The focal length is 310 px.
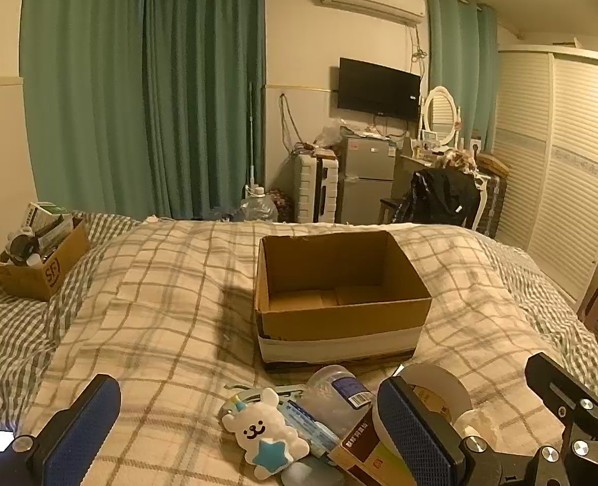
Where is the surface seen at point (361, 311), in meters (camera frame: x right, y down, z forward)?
(0.073, 0.076, 0.347)

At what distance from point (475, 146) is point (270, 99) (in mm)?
1934

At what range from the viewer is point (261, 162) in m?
2.467

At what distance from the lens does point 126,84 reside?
162.7 centimetres

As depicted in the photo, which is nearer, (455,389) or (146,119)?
(455,389)

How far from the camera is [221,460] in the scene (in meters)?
0.199

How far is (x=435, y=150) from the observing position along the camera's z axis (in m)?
2.408

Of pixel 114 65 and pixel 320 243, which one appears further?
pixel 114 65

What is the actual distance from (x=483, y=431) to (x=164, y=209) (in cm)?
260.3

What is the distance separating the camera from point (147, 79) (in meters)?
1.971

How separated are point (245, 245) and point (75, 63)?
1232 mm

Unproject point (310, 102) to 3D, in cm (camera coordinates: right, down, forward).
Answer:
(12.7, -112.5, 232.7)

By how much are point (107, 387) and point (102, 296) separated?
380 millimetres

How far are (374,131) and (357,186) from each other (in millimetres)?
570

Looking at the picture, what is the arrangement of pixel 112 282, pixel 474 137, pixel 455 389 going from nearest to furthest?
1. pixel 455 389
2. pixel 112 282
3. pixel 474 137

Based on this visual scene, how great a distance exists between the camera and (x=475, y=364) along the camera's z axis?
30.7cm

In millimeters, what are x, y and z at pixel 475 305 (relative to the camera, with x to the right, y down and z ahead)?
(296, 89, 450)

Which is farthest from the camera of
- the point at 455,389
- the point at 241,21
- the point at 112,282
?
the point at 241,21

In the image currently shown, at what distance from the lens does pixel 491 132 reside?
100.97 inches

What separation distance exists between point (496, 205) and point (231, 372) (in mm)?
2914

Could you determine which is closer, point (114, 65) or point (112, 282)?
point (112, 282)

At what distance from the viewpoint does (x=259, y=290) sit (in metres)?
0.386

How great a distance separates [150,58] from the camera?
1.906m
